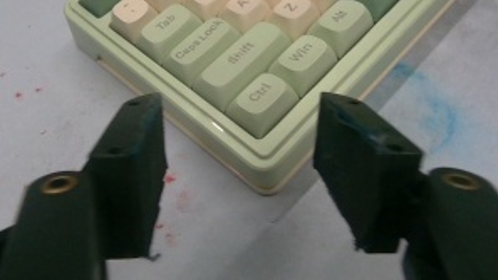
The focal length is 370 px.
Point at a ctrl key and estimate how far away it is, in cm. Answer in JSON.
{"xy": [262, 104], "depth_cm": 13.0}
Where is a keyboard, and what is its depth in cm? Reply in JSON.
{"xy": [235, 27], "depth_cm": 15.4}
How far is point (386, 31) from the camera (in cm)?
14.4
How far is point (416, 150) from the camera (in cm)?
7.7
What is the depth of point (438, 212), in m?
0.070
